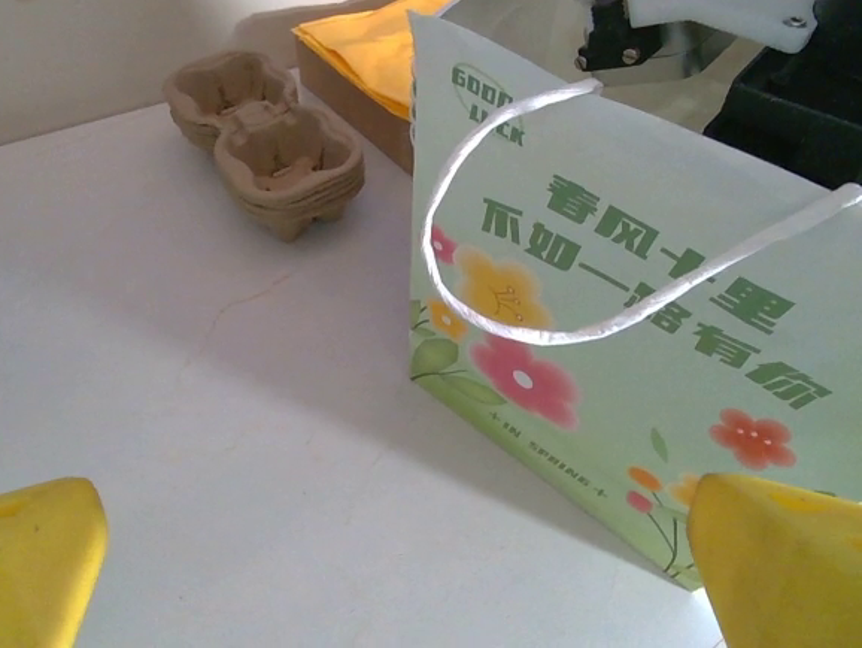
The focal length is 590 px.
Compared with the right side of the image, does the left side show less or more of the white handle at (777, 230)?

less

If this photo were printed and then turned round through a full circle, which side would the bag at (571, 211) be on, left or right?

right

